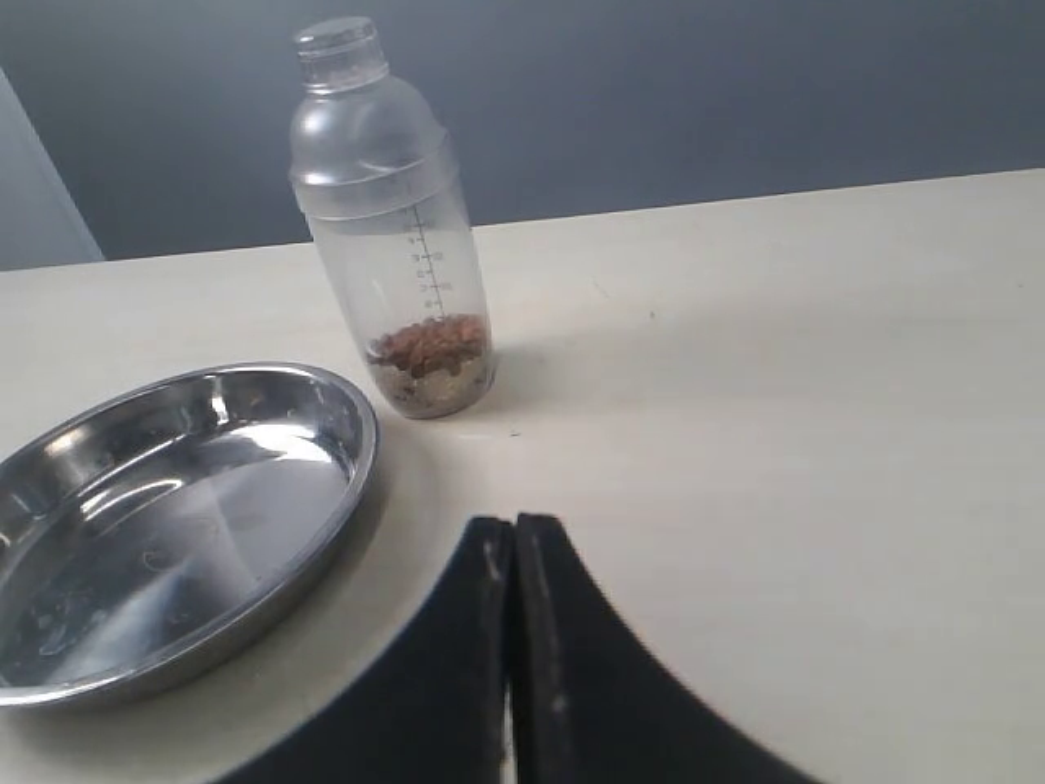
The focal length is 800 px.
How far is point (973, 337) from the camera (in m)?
0.408
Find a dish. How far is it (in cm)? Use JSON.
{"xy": [164, 523], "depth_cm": 40.8}
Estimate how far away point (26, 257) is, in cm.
112.9
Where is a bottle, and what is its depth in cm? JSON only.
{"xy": [391, 247], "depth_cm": 38.5}
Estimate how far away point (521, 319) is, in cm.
51.6
